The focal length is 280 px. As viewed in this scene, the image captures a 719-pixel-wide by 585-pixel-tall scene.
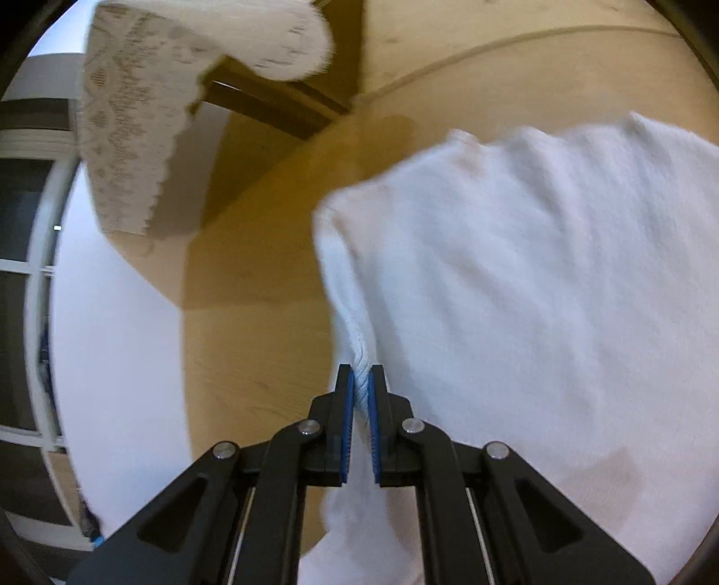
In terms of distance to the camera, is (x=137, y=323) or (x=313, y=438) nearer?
(x=313, y=438)

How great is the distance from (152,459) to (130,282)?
1.576 feet

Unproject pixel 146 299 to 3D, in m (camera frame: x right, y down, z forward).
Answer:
(-0.578, -0.001, 0.583)

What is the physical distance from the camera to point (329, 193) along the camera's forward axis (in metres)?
0.238

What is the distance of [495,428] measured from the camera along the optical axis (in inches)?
4.63

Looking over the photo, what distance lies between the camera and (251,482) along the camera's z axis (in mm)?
64

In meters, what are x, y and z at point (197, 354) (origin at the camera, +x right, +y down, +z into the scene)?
(-0.358, 0.121, 0.524)

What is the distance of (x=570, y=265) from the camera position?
0.350ft

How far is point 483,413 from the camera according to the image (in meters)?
0.124

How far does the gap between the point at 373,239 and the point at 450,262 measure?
0.052 metres

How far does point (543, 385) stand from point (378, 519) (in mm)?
133

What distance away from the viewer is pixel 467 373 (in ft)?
0.438

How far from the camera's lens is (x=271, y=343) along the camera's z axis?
11.37 inches

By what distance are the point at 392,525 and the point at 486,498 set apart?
0.419ft

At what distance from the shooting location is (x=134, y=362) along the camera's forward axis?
52.6cm

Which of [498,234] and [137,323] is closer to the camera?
[498,234]
